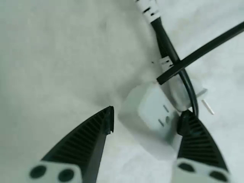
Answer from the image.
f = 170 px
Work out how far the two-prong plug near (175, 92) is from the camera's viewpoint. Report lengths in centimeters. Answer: 11.2 centimeters
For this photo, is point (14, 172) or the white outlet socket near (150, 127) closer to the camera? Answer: the white outlet socket near (150, 127)
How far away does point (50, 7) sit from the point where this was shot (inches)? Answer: 3.7 inches
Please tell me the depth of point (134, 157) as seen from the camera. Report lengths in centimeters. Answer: 13.1 centimeters
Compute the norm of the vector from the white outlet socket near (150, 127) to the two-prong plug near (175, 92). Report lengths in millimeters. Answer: 30 millimeters
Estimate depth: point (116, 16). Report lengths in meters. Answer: 0.097 meters
